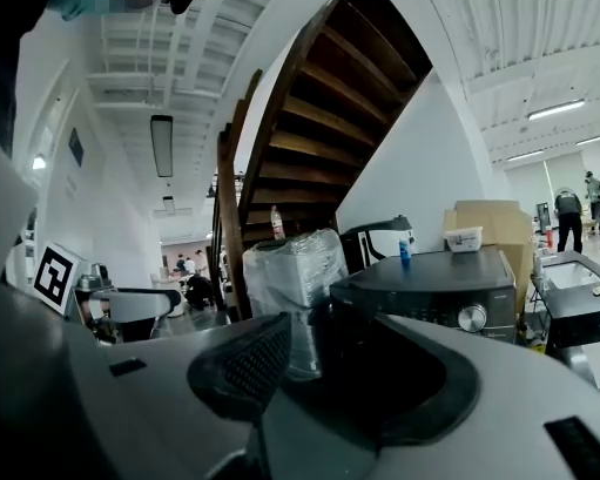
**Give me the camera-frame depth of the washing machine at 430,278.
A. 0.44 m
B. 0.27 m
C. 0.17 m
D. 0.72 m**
A. 0.44 m

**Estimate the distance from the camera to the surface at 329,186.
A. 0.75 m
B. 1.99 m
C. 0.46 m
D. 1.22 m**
B. 1.99 m

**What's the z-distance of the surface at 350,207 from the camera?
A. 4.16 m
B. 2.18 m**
B. 2.18 m

